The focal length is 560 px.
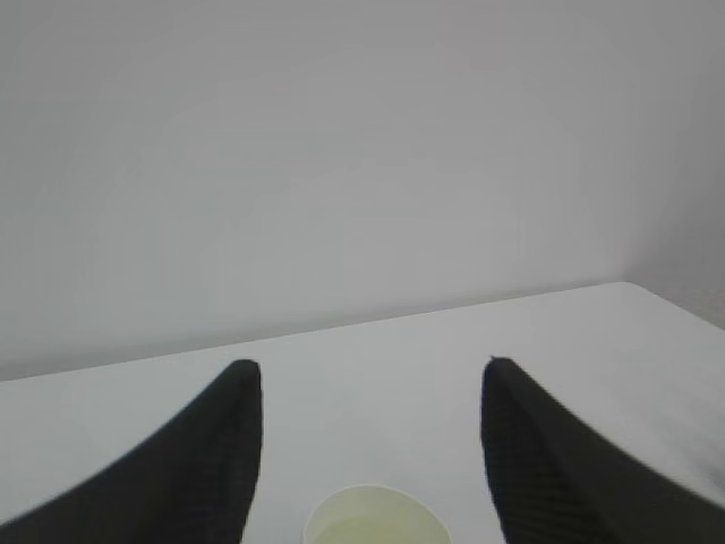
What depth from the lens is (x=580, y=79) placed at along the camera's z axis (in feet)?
2.02

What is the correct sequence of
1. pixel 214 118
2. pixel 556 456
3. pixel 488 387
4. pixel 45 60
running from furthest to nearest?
pixel 214 118
pixel 45 60
pixel 488 387
pixel 556 456

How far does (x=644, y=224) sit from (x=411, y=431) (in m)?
0.55

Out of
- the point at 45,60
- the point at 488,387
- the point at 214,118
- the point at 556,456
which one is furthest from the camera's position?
the point at 214,118

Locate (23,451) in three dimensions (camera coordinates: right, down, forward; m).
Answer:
(-0.229, 0.134, 0.379)

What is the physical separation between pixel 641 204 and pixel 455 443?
510 millimetres

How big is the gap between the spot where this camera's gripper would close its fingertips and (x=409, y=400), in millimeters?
400

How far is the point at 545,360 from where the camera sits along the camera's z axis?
614mm

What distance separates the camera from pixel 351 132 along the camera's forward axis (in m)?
0.51

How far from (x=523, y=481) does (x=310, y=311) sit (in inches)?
20.18

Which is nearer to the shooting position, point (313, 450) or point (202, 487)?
point (202, 487)

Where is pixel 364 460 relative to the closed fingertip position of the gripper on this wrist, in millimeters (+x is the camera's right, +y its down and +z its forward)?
(-1, 126, 305)

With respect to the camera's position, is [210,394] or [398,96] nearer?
[210,394]

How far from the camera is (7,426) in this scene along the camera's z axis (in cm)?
39.6

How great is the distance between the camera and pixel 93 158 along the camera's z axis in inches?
16.58

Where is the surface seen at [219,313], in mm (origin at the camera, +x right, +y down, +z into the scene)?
(-139, 58, 543)

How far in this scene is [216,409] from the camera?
9.5cm

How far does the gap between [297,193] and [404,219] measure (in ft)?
0.44

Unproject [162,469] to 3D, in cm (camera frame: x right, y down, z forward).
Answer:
(-2.8, 3.0, 7.7)

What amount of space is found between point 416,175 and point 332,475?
30.4 centimetres

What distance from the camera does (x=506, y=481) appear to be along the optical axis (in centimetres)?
10.2

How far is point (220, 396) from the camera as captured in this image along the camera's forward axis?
10.0cm

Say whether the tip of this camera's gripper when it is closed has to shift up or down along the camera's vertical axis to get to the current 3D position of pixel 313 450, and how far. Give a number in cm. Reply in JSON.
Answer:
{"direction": "down", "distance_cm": 11.8}

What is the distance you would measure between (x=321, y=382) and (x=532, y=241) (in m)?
0.36

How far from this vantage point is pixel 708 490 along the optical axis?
470 millimetres

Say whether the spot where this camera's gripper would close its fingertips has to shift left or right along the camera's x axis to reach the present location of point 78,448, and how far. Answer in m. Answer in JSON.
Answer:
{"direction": "left", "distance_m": 0.199}

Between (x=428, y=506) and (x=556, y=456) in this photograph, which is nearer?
(x=556, y=456)
